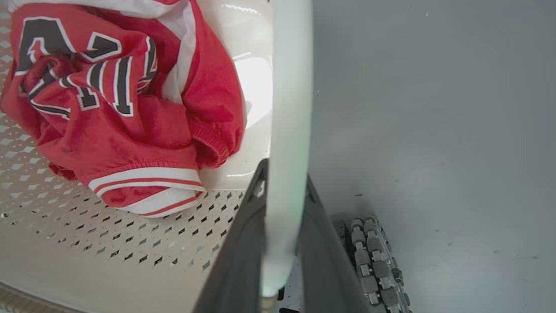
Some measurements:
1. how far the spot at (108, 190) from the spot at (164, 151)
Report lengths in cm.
Approximately 5.4 centimeters.
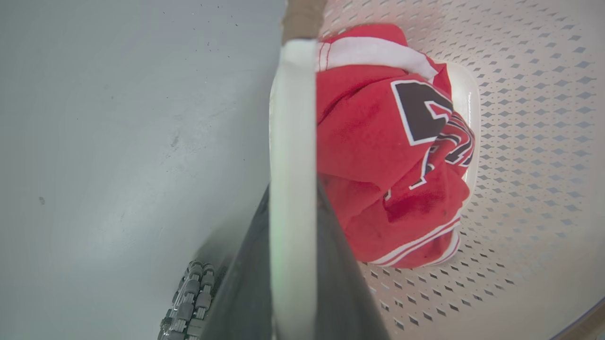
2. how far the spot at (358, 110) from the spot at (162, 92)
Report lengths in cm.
Approximately 33.9 centimeters.
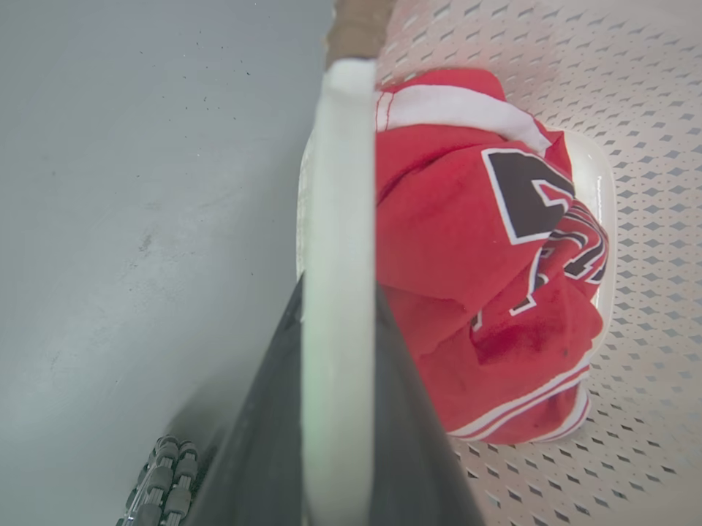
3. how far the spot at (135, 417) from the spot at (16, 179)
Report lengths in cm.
Approximately 28.2 centimeters.
